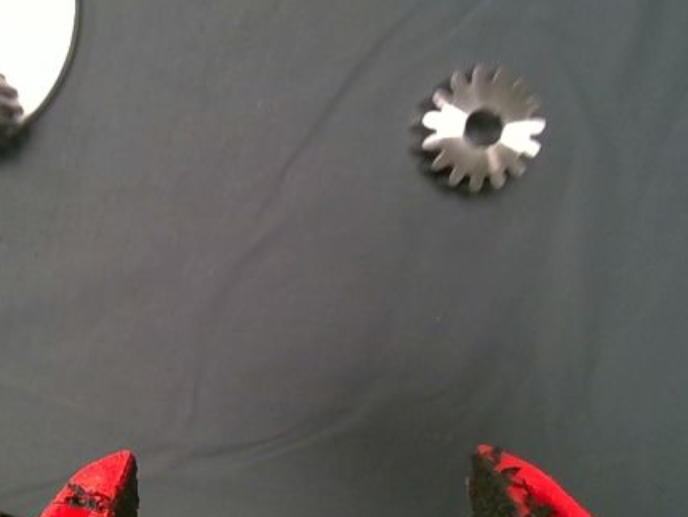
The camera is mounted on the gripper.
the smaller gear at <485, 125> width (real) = 2.3 in.
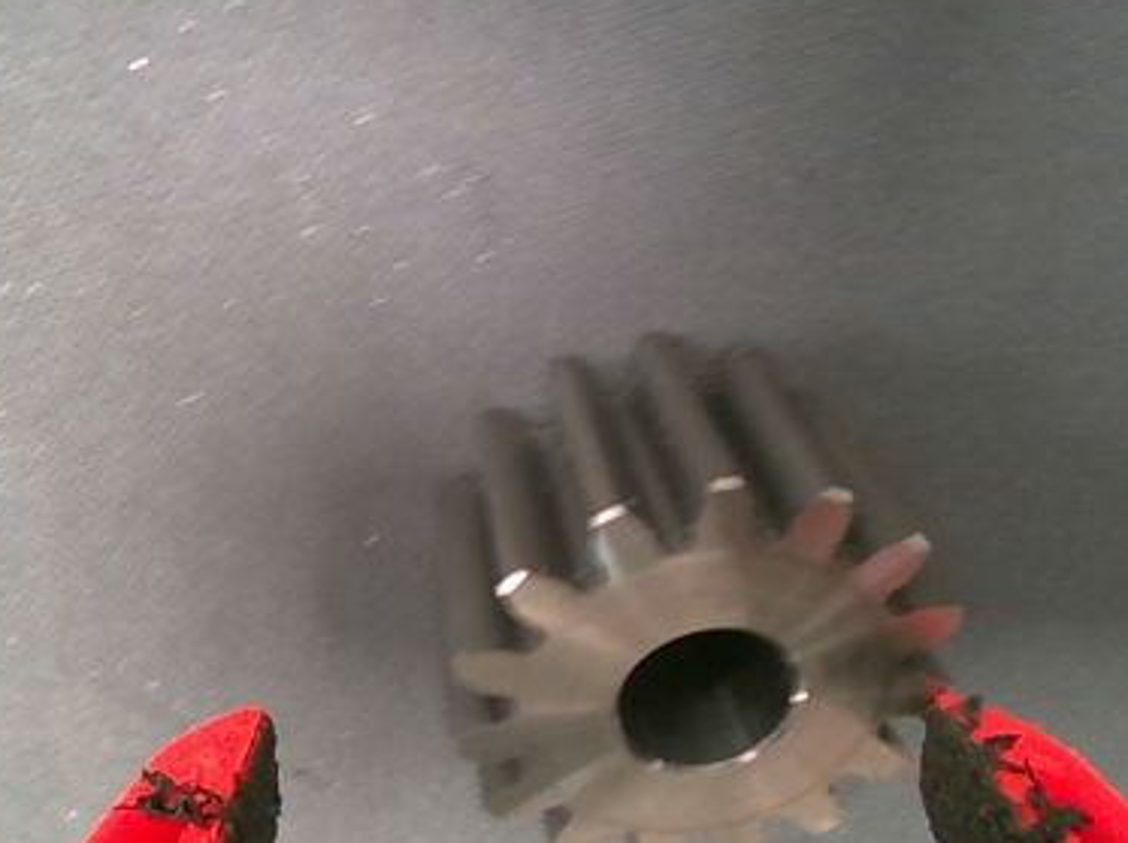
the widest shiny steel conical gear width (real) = 1.4 in.
